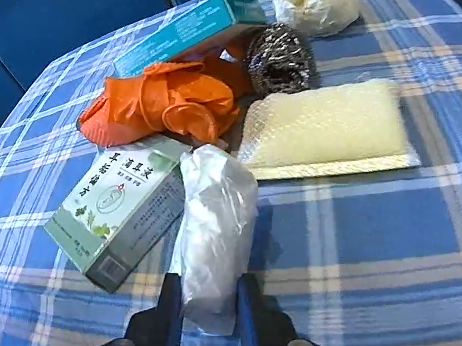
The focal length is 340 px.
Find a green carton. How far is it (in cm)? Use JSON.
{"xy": [127, 199], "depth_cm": 16.9}
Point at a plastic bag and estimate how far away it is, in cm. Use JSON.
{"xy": [211, 254], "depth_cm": 12.1}
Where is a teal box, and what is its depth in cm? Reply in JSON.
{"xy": [220, 18], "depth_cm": 15.6}
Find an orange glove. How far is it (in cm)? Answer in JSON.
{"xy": [186, 98], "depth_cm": 16.8}
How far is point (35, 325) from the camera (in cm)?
17.7
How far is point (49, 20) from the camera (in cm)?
54.6
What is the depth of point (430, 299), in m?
0.109
